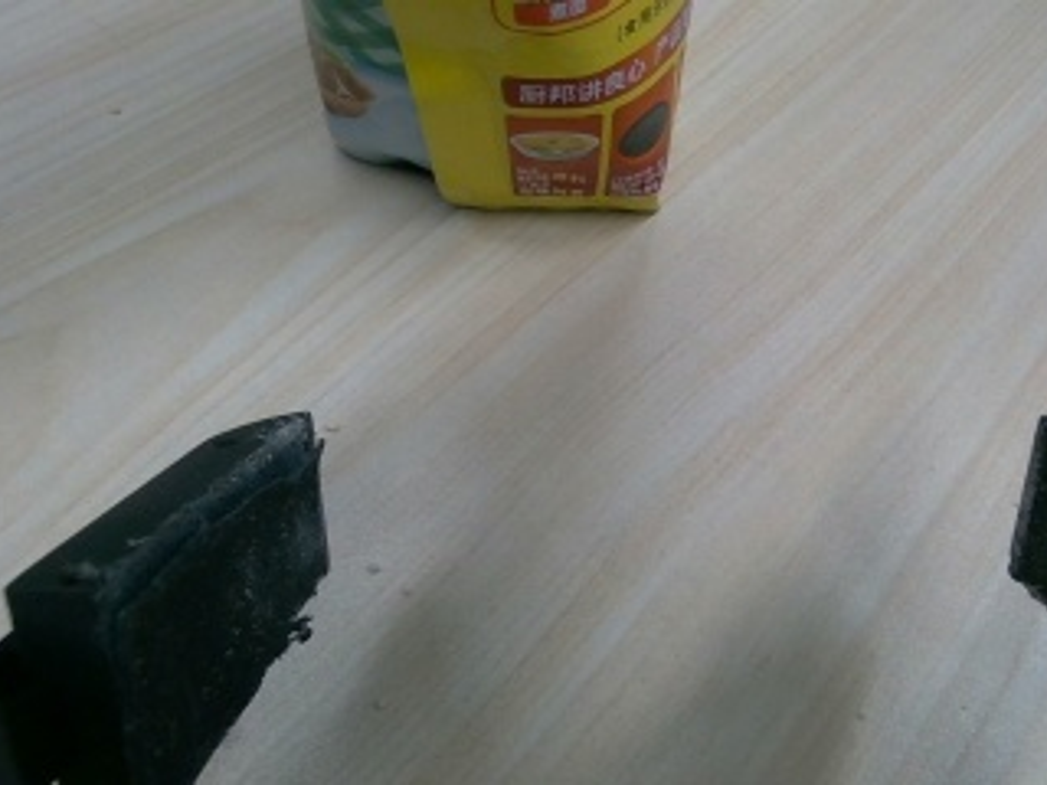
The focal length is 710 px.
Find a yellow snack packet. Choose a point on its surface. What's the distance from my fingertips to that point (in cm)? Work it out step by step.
Where the fingertips would meet: at (666, 440), depth: about 11.4 cm
Yellow snack packet: at (541, 80), depth: about 11.0 cm
Forward = object depth - fingertip depth = 11.0 - 11.4 = -0.4 cm
Right of the fingertips: about -2.0 cm
Down from the fingertips: about -5.6 cm
Distance = sqrt(forward^2 + right^2 + down^2) = sqrt((-0.4)^2 + (-2.0)^2 + (-5.6)^2) = 6.0 cm
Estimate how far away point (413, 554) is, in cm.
12.0
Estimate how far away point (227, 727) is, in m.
0.07
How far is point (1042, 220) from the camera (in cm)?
16.6
